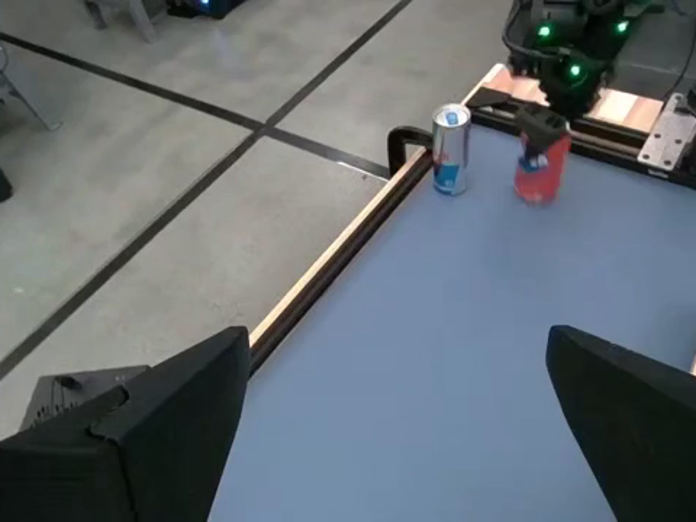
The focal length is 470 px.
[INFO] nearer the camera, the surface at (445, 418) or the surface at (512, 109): the surface at (445, 418)
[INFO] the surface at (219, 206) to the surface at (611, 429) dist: 210.9 centimetres
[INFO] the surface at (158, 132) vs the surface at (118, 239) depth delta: 46.6 centimetres
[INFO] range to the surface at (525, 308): 60.5 centimetres
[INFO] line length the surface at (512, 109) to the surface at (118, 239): 177.0 centimetres
